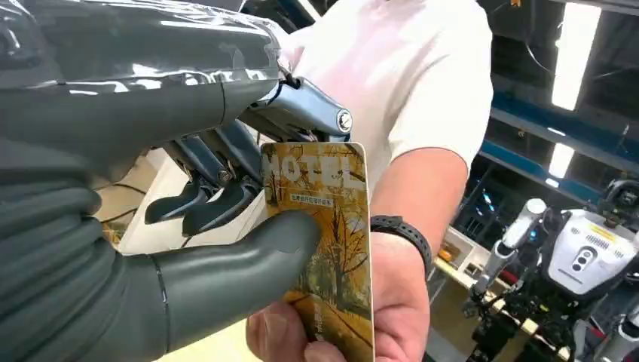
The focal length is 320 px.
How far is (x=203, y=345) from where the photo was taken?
1.267 feet

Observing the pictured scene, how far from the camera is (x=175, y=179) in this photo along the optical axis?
45.0 cm

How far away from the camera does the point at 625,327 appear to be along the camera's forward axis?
1392 mm

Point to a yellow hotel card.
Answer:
(328,234)

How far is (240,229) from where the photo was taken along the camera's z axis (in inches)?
23.01
